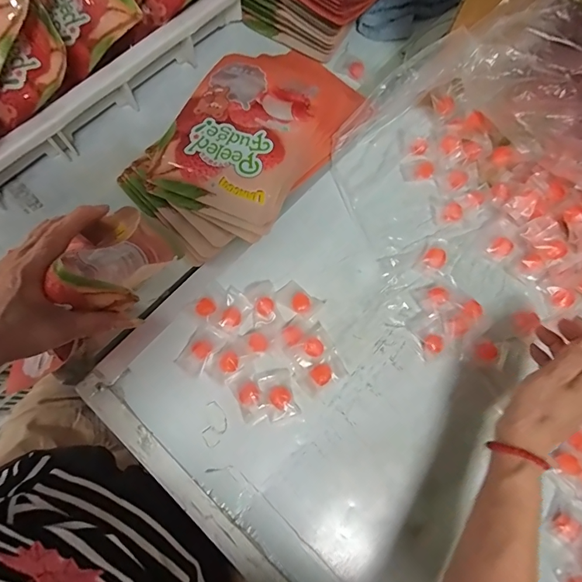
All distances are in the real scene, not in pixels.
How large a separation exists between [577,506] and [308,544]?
0.265 metres

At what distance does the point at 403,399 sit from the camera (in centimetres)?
39.8

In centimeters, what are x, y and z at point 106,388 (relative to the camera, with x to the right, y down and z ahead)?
(-19.3, 10.2, 39.5)

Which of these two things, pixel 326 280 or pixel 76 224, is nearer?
pixel 76 224

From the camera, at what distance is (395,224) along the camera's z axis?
45.3 cm

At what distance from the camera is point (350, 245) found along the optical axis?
0.443 metres

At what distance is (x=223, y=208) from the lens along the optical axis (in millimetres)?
434

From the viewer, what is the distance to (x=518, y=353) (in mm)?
406

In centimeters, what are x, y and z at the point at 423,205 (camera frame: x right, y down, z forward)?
(16.2, -10.5, 46.1)

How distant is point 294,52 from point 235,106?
0.150 meters

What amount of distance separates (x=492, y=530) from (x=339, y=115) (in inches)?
17.66

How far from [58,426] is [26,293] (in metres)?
0.275

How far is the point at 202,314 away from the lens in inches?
16.28

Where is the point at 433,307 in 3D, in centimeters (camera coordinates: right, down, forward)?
(15.9, 1.9, 42.2)

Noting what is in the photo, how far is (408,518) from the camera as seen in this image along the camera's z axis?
37.1cm

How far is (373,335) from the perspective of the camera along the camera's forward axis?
1.368 feet

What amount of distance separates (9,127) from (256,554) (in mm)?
506

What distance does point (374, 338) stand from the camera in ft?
1.365

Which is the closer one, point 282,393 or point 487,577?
point 487,577

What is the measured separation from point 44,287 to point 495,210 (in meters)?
0.469

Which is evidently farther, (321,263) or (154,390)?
(321,263)
